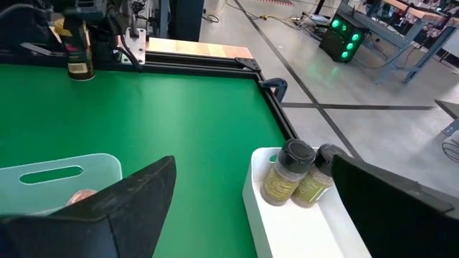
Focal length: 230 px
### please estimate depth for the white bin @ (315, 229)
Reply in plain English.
The z-distance from the camera to the white bin @ (315, 229) is 34 cm.

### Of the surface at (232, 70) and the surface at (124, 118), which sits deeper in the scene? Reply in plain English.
Of the surface at (232, 70) and the surface at (124, 118), the one sitting further away is the surface at (232, 70).

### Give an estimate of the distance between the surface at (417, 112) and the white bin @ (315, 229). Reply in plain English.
Going straight from the surface at (417, 112) to the white bin @ (315, 229) covers 309 cm.

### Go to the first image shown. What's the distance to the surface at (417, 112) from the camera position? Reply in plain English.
The depth of the surface at (417, 112) is 264 cm.

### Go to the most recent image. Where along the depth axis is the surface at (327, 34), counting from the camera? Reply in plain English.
The estimated depth of the surface at (327, 34) from the camera is 342 cm.

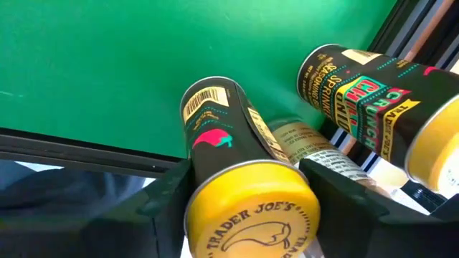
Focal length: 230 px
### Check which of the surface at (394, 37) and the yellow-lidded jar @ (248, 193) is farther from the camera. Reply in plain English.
From the camera's viewpoint, the farther of the surface at (394, 37) and the yellow-lidded jar @ (248, 193) is the surface at (394, 37).

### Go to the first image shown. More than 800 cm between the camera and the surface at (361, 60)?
no

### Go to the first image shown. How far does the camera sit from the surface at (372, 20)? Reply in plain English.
Relative to the camera, the surface at (372, 20) sits at a depth of 295 cm.

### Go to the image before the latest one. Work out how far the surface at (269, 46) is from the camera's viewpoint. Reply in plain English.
The camera is separated from the surface at (269, 46) by 312 cm.

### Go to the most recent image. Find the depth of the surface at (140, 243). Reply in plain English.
From where the picture was taken, the surface at (140, 243) is about 5 cm away.

